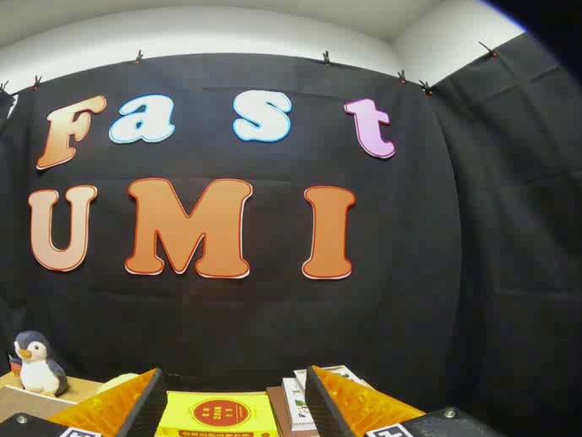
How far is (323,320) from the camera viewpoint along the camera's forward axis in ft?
2.464

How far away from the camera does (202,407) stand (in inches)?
17.47

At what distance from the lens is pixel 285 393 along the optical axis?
20.50 inches

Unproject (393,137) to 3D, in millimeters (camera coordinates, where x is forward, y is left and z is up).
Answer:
(926, -379, 344)

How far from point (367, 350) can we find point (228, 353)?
43.7cm

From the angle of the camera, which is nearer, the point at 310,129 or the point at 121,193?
the point at 121,193

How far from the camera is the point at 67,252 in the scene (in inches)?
24.76

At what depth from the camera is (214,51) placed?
86.4 centimetres

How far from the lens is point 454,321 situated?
796 millimetres

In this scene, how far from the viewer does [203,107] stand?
0.800 meters

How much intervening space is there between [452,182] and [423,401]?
0.917 m

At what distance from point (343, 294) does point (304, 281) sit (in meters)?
0.131

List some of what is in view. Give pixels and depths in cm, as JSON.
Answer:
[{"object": "plush penguin", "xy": [38, 363], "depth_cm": 35.1}, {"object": "flat yellow box", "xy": [217, 418], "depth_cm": 40.9}]

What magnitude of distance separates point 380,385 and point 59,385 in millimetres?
974

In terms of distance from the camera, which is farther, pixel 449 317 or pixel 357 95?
pixel 357 95

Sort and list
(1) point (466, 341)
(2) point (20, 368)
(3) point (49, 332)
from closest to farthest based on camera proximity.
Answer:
(2) point (20, 368)
(3) point (49, 332)
(1) point (466, 341)

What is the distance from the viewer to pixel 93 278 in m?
0.633

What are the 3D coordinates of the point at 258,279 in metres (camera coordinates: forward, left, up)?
(0.731, 0.087, -0.189)
